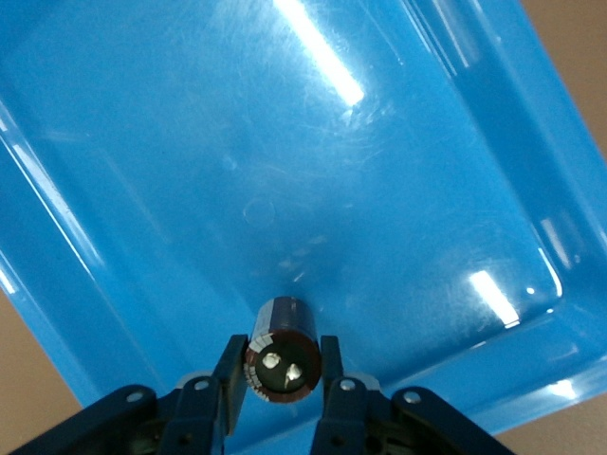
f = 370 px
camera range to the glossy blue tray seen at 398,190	0.18 metres
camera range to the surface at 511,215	0.17 metres
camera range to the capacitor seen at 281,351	0.14 metres
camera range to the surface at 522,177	0.16 metres
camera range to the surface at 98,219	0.21 metres
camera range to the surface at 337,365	0.14 metres
